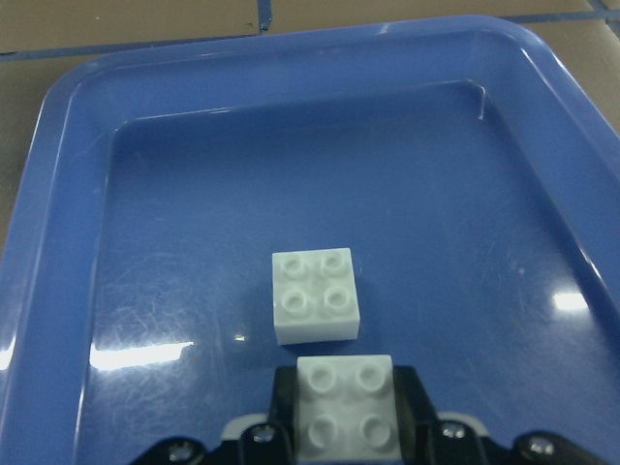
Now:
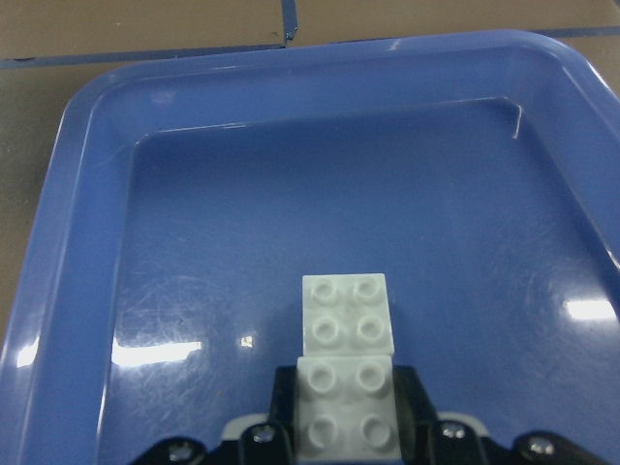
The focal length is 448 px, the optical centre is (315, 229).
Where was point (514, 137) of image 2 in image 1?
[480, 118]
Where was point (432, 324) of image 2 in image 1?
[397, 290]
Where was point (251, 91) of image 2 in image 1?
[225, 78]
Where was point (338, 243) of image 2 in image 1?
[310, 219]
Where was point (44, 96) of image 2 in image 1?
[25, 88]
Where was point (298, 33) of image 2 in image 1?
[272, 24]
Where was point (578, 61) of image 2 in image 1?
[538, 45]
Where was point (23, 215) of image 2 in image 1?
[6, 200]
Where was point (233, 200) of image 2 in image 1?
[210, 181]
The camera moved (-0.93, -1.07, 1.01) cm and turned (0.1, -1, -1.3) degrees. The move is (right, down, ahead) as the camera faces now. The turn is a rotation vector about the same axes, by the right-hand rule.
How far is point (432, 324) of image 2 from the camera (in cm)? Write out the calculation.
Same point in image 1: (397, 290)
Lens distortion: small
With the camera's turn undone = (397, 290) rotated by (-0.1, 1, 1.3) degrees = (404, 293)
Disparity in y = 293 − 324 = -31 px
Pixels from centre = 293 − 229 = 64 px
Depth = (focal length × move down − pixels from centre × move ahead) ÷ disparity = (448 × (-1.07) − 64 × 1.01) ÷ (-31) = (-479.36 − 64.64) ÷ (-31) = -544 ÷ (-31) = 17.5 cm
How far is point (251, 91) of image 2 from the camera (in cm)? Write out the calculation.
Same point in image 1: (225, 78)
Lens distortion: small
With the camera's turn undone = (225, 78) rotated by (-0.1, 1, 1.3) degrees = (237, 77)
Disparity in x = 237 − 251 = -14 px
Pixels from centre = 237 − 315 = -78 px
Depth = (focal length × move right − pixels from centre × move ahead) ÷ disparity = (448 × (-0.93) − (-78) × 1.01) ÷ (-14) = (-416.64 − (-78.78)) ÷ (-14) = -337.86 ÷ (-14) = 24.1 cm
